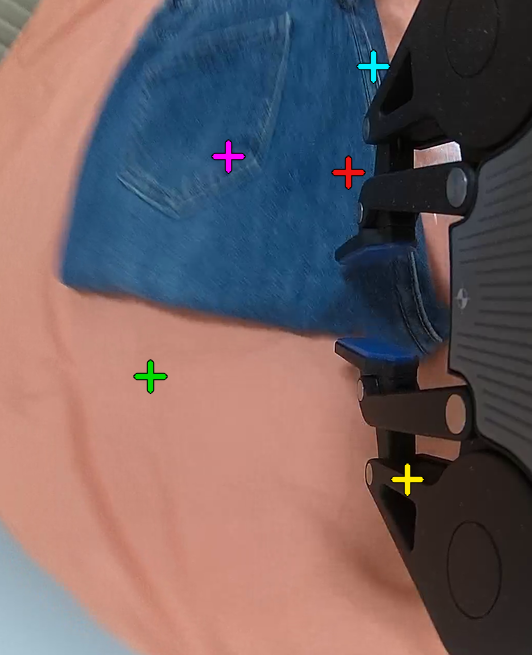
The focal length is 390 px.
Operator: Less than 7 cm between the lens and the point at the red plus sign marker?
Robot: no
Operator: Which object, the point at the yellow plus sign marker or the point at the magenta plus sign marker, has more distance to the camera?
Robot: the point at the magenta plus sign marker
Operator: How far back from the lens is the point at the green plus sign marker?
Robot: 21.7 cm
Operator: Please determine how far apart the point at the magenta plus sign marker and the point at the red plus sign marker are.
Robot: 6.8 cm
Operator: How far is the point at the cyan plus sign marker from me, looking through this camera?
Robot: 17.1 cm
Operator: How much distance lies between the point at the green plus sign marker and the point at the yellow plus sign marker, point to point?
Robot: 17.1 cm
